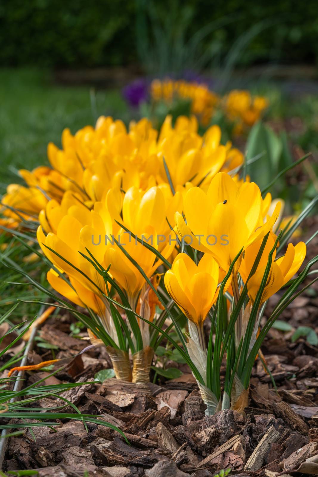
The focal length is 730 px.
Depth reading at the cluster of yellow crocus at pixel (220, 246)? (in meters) roughly 0.341 metres
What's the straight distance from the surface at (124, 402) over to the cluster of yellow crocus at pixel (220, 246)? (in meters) roughly 0.114 metres
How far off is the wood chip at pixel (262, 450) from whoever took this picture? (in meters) roughly 0.366 metres
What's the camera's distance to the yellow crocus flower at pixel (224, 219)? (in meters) roughly 0.335 metres
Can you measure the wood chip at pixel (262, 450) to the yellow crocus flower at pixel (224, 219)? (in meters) roughly 0.122 metres
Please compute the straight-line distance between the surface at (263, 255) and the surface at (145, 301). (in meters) roughly 0.074 metres
